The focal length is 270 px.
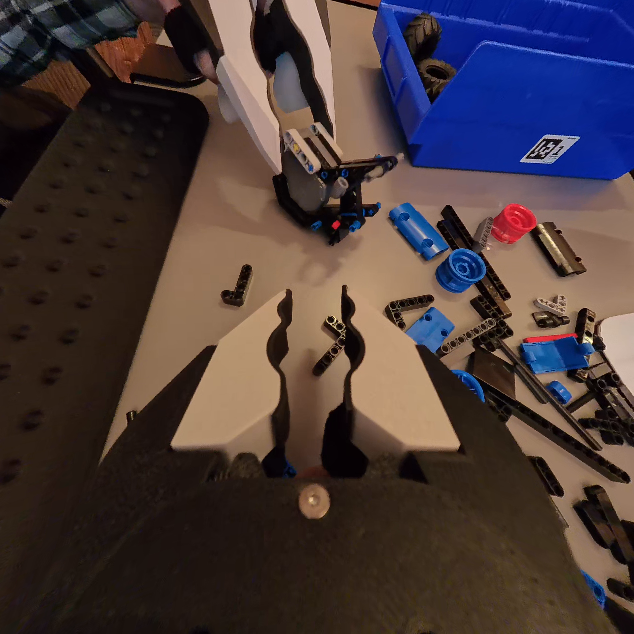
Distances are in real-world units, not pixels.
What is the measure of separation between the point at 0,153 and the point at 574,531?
618 mm

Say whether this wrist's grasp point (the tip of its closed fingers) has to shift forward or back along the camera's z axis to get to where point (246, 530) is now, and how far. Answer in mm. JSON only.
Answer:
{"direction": "back", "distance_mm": 107}

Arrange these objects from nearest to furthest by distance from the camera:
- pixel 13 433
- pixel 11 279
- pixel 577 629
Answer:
pixel 577 629 → pixel 13 433 → pixel 11 279

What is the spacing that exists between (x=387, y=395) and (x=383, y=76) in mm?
428

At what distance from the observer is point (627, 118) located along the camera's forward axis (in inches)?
9.48

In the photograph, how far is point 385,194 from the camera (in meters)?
0.26

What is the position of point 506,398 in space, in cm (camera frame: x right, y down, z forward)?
(12.9, 5.5, 18.1)

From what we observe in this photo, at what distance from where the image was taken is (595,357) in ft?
0.70

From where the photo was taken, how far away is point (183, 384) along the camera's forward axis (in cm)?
7.8

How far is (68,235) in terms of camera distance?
17.1 cm

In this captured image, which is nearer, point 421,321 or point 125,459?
point 125,459

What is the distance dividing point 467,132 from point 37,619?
344mm

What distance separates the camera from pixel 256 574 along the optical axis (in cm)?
4.1

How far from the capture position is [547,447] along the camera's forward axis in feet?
0.59

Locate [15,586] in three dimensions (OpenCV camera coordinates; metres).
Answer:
(-0.124, 0.111, 0.110)

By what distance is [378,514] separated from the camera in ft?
0.16

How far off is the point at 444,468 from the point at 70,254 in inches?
8.80

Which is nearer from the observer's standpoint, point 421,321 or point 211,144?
point 421,321

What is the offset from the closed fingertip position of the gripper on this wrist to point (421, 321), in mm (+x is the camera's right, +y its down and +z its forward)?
(77, 18, 46)

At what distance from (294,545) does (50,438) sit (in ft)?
0.51

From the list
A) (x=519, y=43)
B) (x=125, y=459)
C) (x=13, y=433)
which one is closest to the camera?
(x=125, y=459)

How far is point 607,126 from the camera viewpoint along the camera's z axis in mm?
247

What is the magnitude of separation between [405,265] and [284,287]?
10.5 cm

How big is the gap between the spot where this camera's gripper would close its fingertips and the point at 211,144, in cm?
20.2

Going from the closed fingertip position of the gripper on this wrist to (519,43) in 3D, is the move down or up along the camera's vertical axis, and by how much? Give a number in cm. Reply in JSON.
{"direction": "up", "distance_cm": 33.4}

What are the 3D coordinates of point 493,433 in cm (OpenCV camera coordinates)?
(4.3, 2.9, 6.5)
